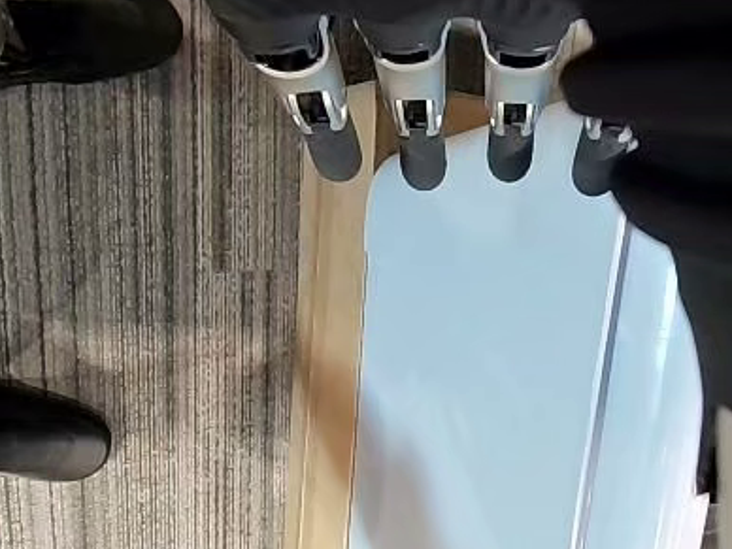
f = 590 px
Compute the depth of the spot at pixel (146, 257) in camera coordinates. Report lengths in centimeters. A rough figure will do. 56 centimeters or so.
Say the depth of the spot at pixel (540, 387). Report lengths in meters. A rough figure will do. Approximately 0.18 meters.
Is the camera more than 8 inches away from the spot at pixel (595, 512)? nope
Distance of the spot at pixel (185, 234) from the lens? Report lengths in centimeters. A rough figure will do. 56 centimeters or so.
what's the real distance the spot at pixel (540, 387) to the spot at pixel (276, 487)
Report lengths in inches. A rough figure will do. Estimated: 19 inches.
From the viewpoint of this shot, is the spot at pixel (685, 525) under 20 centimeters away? yep
